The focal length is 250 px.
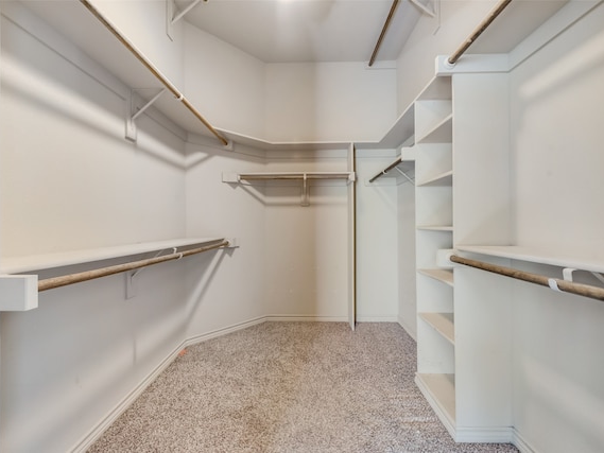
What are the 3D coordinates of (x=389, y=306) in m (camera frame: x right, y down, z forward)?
(0.96, 0.88, 2.82)

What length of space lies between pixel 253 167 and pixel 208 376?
194 centimetres

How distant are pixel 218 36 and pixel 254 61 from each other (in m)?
0.41

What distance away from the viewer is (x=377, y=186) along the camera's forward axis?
9.27 ft

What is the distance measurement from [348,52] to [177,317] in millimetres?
3037

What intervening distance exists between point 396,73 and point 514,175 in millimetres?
2059

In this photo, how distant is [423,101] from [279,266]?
6.65 feet

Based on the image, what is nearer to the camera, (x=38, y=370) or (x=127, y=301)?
(x=38, y=370)

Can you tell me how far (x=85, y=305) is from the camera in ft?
4.10

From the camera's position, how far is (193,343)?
2.32 meters

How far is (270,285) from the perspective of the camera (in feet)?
9.33

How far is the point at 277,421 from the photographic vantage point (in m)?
1.41

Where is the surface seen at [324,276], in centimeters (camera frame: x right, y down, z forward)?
(25, 56, 285)

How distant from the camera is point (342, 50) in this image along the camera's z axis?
262 cm

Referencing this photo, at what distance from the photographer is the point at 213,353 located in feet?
7.04

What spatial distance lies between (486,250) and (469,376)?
0.69m

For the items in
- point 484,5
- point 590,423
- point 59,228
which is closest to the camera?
point 590,423

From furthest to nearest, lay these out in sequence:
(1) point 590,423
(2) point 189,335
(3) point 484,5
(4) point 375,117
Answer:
(4) point 375,117 > (2) point 189,335 > (3) point 484,5 > (1) point 590,423

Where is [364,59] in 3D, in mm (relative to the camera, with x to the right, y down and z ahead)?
(676, -1802, 2754)

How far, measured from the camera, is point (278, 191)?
9.27 feet

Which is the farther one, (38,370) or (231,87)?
(231,87)

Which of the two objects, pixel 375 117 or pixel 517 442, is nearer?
pixel 517 442

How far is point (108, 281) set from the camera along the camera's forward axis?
4.61 feet
